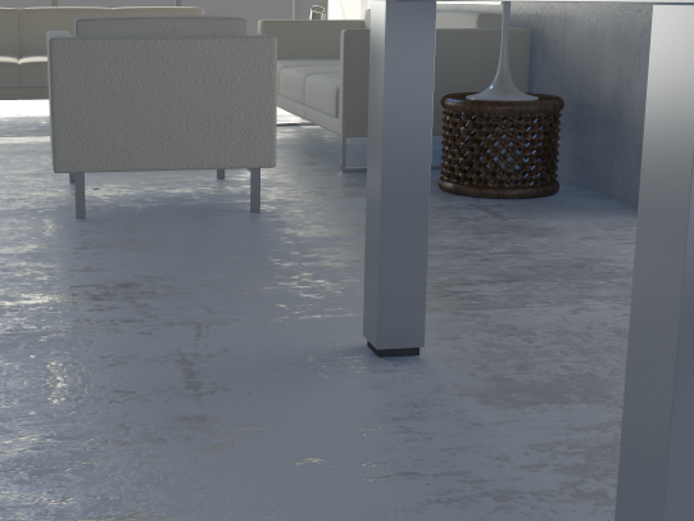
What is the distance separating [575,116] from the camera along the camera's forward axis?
14.9 feet

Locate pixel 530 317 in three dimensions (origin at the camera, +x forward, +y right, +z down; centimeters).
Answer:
(268, 42, 13)

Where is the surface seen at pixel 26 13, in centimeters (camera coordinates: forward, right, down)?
(671, -194, -149)

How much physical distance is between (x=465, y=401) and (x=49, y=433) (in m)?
0.75

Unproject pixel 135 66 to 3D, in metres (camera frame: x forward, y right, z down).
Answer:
(3.64, -0.69, -0.63)

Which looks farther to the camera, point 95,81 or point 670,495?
point 95,81

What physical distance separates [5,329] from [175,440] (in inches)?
30.3

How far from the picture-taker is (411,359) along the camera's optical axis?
2345 mm

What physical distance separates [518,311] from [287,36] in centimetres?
394

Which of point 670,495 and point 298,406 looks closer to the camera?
point 670,495

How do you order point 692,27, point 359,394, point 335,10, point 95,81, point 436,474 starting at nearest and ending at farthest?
1. point 692,27
2. point 436,474
3. point 359,394
4. point 95,81
5. point 335,10

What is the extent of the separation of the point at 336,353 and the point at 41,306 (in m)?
0.77

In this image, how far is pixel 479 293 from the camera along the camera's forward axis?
9.46 feet

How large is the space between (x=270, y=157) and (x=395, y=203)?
5.28ft

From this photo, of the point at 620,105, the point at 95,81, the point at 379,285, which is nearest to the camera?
the point at 379,285

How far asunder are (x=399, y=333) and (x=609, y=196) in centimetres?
216

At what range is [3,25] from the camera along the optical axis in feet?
21.9

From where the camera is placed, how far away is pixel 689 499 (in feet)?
4.26

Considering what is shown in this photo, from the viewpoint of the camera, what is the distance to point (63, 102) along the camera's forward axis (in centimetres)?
361

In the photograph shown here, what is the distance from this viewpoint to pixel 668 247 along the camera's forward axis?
4.12 ft

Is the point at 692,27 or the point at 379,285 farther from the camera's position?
the point at 379,285

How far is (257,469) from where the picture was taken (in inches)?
70.2

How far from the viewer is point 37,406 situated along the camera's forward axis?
2017 mm
